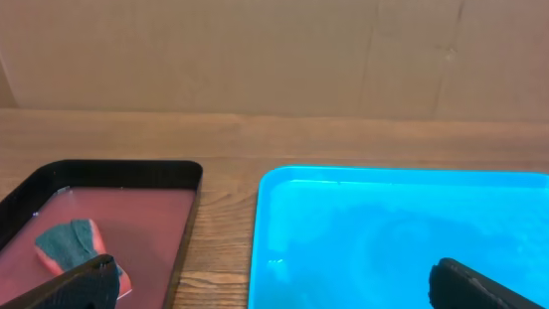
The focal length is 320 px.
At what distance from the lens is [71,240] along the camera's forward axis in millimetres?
280

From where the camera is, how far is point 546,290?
0.281 meters

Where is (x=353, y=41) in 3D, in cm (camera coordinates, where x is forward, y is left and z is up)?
(56.3, -13.8, 19.7)

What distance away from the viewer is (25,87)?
612mm

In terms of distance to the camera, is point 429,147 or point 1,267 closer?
point 1,267

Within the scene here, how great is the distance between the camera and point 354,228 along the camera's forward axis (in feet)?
1.133

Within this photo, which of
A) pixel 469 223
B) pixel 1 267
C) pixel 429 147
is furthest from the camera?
pixel 429 147

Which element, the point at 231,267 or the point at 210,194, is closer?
the point at 231,267

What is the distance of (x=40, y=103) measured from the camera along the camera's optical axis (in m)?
0.627

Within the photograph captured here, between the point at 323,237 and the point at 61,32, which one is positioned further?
the point at 61,32

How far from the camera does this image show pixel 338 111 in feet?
2.051

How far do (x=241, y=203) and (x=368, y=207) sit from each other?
0.490 feet

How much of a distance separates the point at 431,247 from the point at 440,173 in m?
0.134

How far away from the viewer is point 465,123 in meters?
0.600

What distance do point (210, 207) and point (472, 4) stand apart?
0.532m

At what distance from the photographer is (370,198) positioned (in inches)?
15.40

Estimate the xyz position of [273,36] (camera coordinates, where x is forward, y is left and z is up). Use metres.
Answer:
(0.561, 0.003, 0.204)

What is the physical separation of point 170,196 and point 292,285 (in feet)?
0.605

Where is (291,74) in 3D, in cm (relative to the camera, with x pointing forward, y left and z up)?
(59.2, -3.2, 14.7)

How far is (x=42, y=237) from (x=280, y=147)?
32.1 centimetres

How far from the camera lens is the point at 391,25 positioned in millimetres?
550

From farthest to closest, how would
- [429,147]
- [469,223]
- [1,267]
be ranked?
[429,147]
[469,223]
[1,267]

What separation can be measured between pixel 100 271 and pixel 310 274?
23.3 centimetres
